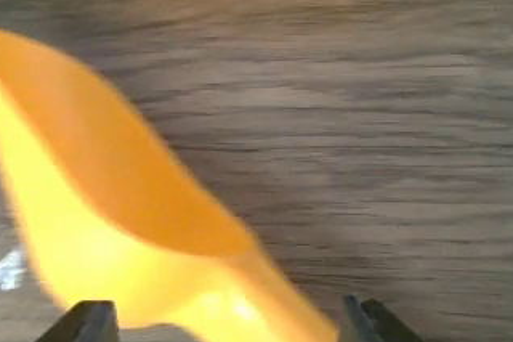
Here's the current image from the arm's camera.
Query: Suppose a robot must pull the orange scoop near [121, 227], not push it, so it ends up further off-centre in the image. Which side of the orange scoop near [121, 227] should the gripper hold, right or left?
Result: Left
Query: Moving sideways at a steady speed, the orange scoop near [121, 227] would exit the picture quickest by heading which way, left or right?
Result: Left
